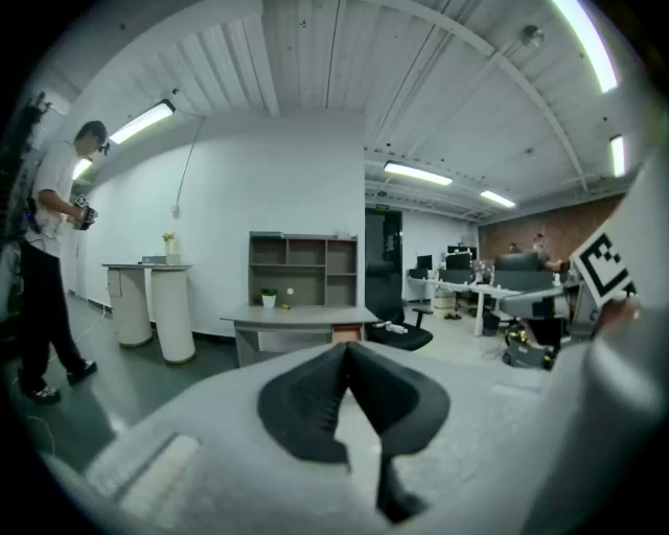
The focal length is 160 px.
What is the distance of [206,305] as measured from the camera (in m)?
1.213

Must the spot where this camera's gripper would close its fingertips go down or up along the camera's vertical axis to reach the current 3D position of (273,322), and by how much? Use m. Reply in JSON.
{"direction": "down", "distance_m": 0.291}

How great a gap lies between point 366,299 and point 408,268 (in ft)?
9.364

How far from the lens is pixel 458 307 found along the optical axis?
3.338 metres

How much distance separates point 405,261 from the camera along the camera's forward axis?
4.004 m

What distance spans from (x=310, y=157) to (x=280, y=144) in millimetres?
353

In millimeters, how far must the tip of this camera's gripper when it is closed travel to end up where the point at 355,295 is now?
1209

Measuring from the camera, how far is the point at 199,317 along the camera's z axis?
1200mm

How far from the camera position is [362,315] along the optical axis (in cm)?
105.4

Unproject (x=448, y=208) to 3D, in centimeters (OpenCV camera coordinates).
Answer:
(312.3, -162.9, 387.3)

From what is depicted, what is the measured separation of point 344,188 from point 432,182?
2.517 meters

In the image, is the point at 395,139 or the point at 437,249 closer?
the point at 395,139

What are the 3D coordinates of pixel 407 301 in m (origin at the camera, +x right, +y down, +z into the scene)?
(1.760, 0.963, 3.914)

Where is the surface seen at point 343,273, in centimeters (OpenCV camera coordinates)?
(2.8, 7.2, 136.8)

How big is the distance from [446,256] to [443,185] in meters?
1.552

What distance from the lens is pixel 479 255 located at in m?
4.142

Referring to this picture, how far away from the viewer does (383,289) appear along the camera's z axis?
5.528 feet

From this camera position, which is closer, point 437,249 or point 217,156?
point 217,156

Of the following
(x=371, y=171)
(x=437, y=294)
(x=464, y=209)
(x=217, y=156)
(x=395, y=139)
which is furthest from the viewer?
(x=464, y=209)

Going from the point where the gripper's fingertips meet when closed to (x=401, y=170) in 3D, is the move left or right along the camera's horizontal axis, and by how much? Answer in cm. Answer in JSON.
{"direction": "right", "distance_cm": 85.2}

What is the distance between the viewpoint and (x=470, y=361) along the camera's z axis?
127.1cm

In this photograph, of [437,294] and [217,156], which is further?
[437,294]

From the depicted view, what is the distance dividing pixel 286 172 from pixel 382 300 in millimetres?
1592

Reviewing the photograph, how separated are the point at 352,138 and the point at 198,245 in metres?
1.872

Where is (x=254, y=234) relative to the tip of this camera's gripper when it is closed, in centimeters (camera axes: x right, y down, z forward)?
(-66.0, -28.6, 99.4)

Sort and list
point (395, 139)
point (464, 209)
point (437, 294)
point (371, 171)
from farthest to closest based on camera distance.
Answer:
point (464, 209) → point (437, 294) → point (371, 171) → point (395, 139)

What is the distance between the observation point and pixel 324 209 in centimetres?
134.8
